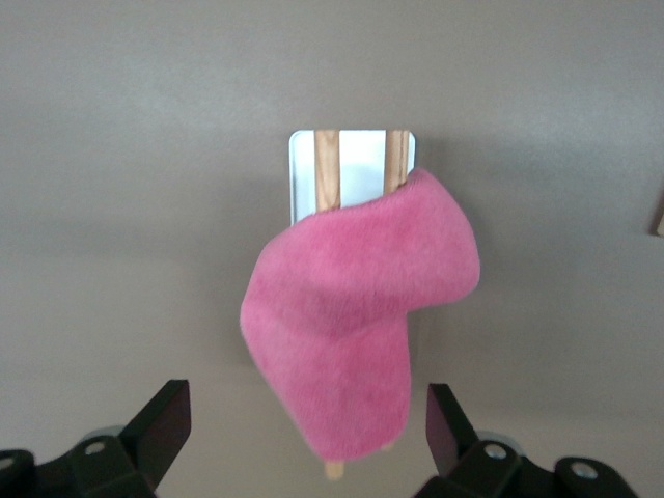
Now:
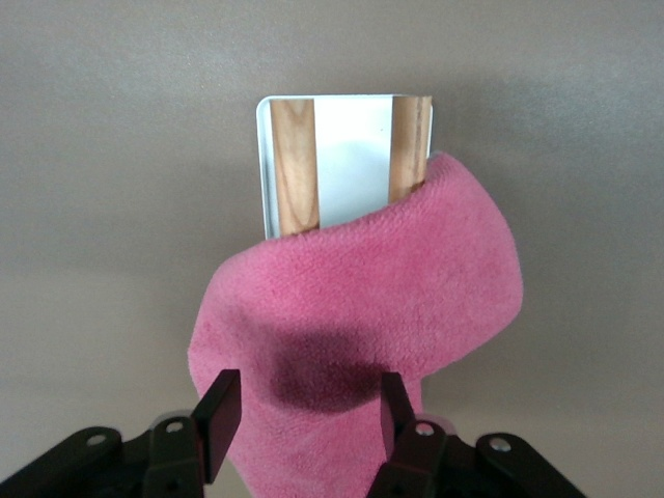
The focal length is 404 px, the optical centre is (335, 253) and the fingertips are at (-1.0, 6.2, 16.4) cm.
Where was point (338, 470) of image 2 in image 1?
[349, 381]
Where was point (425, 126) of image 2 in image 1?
[406, 148]
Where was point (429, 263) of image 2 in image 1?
[409, 235]
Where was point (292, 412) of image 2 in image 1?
[320, 331]
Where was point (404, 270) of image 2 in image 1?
[393, 237]
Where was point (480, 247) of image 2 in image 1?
[445, 230]
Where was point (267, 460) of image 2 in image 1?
[300, 370]
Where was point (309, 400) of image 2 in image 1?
[332, 320]
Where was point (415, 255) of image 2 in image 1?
[400, 229]
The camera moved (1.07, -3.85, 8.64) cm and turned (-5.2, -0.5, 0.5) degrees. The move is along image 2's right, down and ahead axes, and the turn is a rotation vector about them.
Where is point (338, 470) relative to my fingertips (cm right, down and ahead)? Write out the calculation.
Match in image 1: (349, 381)
Lens distortion: small
Corrected for the turn = (349, 381) rotated by (5.2, 0.5, -0.5) degrees = (353, 342)
Disparity in y = 342 - 470 = -128 px
Pixels from centre = 342 - 253 = 89 px
Depth = (focal length · move down - pixels from centre · move ahead) / disparity = (404 · (-3.85) - 89 · 8.64) / (-128) = (-1555.4 - 768.96) / (-128) = -2324.36 / (-128) = 18.2 cm
Right of the camera = (x - centre x) · depth / focal length = (338 - 335) · 18.2 / 404 = 0.1 cm
Down from the camera = (y - centre y) · depth / focal length = (470 - 253) · 18.2 / 404 = 9.8 cm
From the fingertips = (right, down, depth) - fingertips = (0.1, 9.8, 18.2) - (-1.0, 6.2, 16.4) = (1.1, 3.6, 1.8) cm
Between the fingers? no
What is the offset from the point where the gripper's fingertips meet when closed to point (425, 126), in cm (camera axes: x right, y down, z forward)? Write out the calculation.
Match in image 1: (406, 148)
Lens distortion: small
Corrected for the turn = (406, 148) rotated by (5.2, 0.5, -0.5) degrees = (411, 107)
Disparity in y = 107 - 126 = -19 px
Pixels from centre = 107 - 253 = -146 px
Depth = (focal length · move down - pixels from centre · move ahead) / disparity = (404 · (-3.85) - (-146) · 8.64) / (-19) = (-1555.4 - (-1261.44)) / (-19) = -293.96 / (-19) = 15.5 cm
Right of the camera = (x - centre x) · depth / focal length = (425 - 335) · 15.5 / 404 = 3.5 cm
Down from the camera = (y - centre y) · depth / focal length = (126 - 253) · 15.5 / 404 = -4.9 cm
From the fingertips = (right, down, depth) - fingertips = (3.5, -4.9, 15.5) - (-1.0, 6.2, 16.4) = (4.5, -11.1, -0.9) cm
Between the fingers? no
